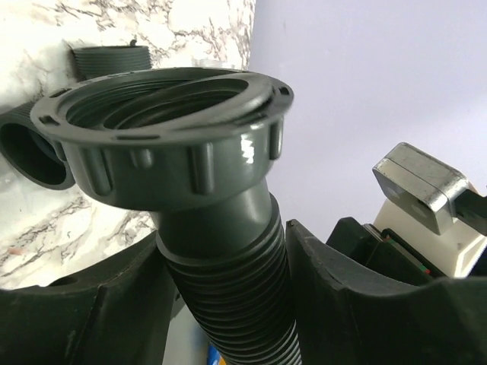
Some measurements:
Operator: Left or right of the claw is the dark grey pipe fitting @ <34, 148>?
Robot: Left
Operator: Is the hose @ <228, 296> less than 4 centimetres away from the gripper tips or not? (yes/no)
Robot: No
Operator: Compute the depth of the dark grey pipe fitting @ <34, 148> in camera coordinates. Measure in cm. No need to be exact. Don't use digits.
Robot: Twenty-one centimetres
